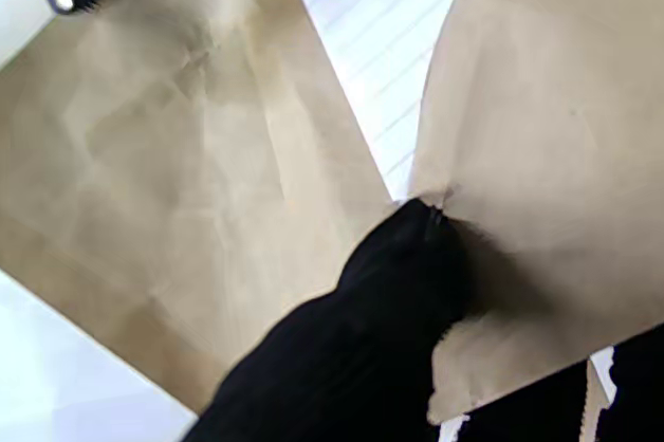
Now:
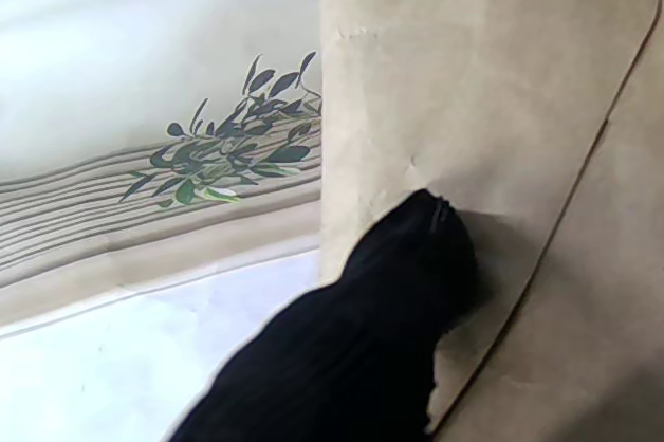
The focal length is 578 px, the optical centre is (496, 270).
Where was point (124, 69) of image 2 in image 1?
out of view
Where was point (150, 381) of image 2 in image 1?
out of view
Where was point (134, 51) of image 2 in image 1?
out of view
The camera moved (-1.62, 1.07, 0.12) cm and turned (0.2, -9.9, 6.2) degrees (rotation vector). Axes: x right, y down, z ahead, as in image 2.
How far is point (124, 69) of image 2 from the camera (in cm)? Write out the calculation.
Match in image 1: out of view, so can't triangulate
Estimated depth: about 92.6 cm
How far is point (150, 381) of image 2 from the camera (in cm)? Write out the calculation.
Match in image 1: out of view, so can't triangulate
Estimated depth: about 56.2 cm
